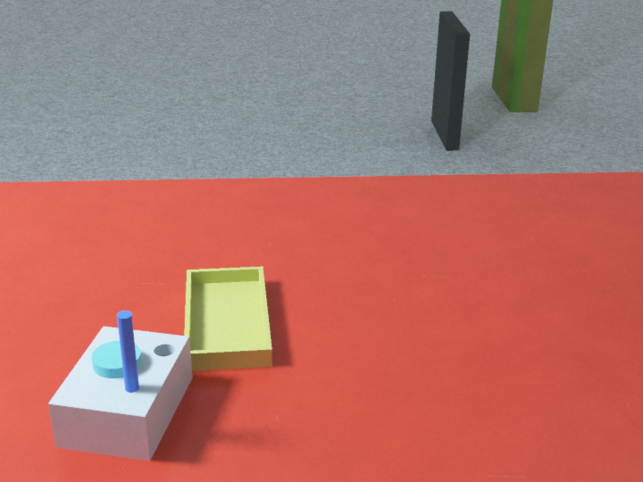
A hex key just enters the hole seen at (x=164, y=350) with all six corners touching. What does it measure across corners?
18 millimetres
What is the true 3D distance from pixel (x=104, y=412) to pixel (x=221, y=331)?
186 millimetres
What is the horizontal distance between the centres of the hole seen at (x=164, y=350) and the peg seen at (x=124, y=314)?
55 millimetres
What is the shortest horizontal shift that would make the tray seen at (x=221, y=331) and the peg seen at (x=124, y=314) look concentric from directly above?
170 millimetres
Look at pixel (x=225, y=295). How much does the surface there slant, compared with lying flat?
0 degrees
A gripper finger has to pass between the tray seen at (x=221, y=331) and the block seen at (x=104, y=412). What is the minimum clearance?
8 millimetres
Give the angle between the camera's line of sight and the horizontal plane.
28 degrees
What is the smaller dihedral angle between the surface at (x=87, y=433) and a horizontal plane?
90 degrees
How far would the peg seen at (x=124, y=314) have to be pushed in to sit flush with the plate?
69 millimetres
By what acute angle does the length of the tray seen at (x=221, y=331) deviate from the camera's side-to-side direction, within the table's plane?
84 degrees
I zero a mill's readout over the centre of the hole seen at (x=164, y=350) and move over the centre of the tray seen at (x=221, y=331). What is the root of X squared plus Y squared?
115 millimetres
